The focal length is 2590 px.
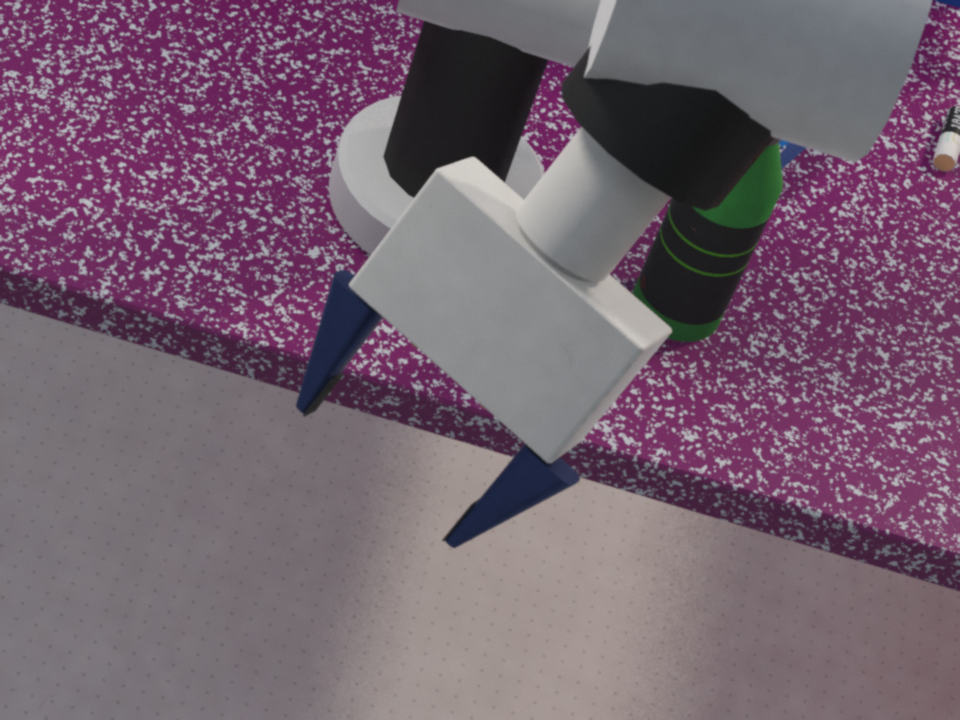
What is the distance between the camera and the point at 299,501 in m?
2.322

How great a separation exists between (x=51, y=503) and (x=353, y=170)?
35.12 inches

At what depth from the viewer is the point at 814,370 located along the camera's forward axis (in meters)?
1.484

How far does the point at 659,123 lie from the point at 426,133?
20.89 inches

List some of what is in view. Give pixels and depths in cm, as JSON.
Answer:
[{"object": "bottle", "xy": [708, 252], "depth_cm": 141.9}]

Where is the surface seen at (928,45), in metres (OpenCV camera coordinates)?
(0.295, -0.207, 1.705)

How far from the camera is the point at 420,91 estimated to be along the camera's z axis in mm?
1400

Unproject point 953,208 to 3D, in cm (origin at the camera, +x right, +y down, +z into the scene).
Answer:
(29.4, -9.4, 160.5)

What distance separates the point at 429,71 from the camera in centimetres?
138.8

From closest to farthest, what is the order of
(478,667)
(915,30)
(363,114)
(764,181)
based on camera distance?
(915,30) → (764,181) → (363,114) → (478,667)

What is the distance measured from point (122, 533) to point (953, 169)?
0.913 metres

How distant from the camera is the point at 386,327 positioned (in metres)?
1.425

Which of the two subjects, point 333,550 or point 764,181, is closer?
point 764,181

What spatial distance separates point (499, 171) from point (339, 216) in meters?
0.096

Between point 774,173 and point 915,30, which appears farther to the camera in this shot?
point 774,173

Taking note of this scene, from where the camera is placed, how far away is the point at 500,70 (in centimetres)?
136.8

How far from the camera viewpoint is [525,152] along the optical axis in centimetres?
149.2

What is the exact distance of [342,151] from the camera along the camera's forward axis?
4.786ft
